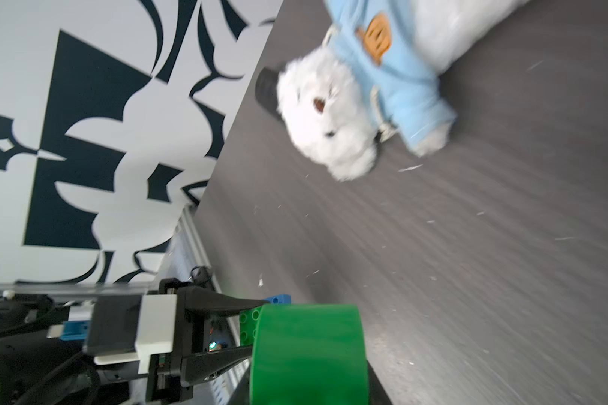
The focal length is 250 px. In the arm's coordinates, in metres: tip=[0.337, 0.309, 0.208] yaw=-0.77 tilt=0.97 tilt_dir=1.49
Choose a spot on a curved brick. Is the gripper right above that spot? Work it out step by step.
Curved brick: at (310, 349)
Going straight down, the gripper lands at: (455, 323)
Error right in the image ≈ 0.017 m (measured parallel to the ground, though from here the point appears left of the landing spot)
Error up in the image ≈ 0.012 m (measured parallel to the ground, though from here the point appears below the landing spot)
Image right, in the arm's axes = (cos(yaw), sin(yaw)) = (cos(-0.77), sin(-0.77)) = (0.718, -0.696)
Image up, in the arm's axes = (-sin(yaw), cos(yaw)) = (0.696, 0.718)
Move = error right × image right + error up × image up = 0.017 × (0.718, -0.696) + 0.012 × (0.696, 0.718) = (0.021, -0.003) m
Target = tip + move = (0.337, 0.309) + (0.021, -0.003) = (0.358, 0.306) m
Length of the move = √(0.021² + (-0.003)²) = 0.021 m
Lined up (within 0.02 m)? 0.021 ≥ 0.02, so no
